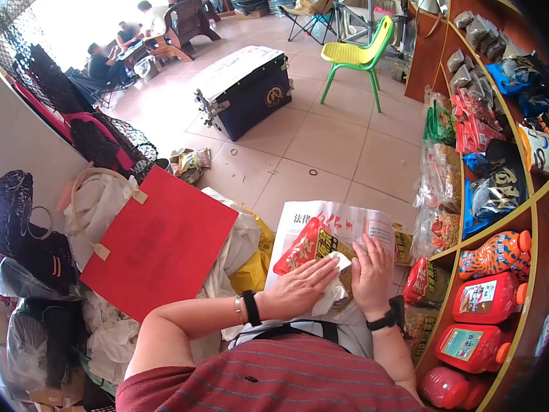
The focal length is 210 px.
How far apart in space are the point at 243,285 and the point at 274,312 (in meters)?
0.43

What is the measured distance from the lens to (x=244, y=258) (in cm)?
75.2

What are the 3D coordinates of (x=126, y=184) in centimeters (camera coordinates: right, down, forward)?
(-51.8, -7.1, 60.8)

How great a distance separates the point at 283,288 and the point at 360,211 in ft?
0.80

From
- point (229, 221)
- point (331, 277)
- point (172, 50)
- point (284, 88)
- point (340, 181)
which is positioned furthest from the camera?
point (172, 50)

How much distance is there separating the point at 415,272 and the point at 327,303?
1.454 ft

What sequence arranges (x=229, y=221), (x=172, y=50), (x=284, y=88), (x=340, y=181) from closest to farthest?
(x=229, y=221) → (x=340, y=181) → (x=284, y=88) → (x=172, y=50)

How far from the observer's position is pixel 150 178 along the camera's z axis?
0.65 metres

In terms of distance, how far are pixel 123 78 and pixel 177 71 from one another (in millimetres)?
1130

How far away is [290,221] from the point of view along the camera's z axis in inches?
19.43

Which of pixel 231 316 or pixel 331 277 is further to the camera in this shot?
pixel 331 277

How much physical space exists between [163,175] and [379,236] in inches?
27.36

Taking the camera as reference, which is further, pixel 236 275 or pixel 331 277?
pixel 236 275

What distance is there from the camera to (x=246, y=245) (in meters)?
0.76

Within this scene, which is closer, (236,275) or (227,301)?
(227,301)

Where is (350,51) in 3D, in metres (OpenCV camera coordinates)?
(0.489, -0.932, 0.976)

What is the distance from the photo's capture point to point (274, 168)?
1.11 meters

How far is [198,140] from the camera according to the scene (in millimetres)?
1286

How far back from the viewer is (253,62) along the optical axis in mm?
937

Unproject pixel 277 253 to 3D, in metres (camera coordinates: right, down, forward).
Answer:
(0.008, 0.109, 0.478)

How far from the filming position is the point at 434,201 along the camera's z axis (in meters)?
0.70

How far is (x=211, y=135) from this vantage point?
1.29 meters

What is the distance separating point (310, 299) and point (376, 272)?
0.14m
